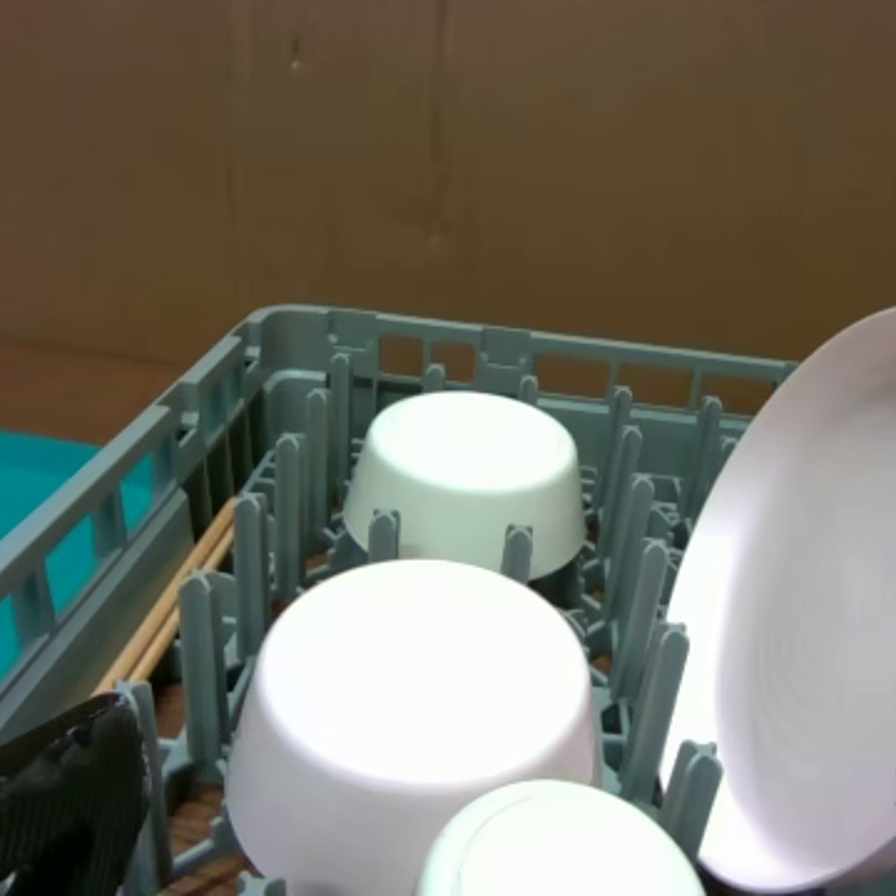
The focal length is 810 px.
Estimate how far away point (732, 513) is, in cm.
33.5
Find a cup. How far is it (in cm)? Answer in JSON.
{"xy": [419, 700], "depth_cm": 22.3}
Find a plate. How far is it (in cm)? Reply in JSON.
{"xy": [872, 593], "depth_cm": 25.8}
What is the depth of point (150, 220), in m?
0.597
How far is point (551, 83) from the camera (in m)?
0.526
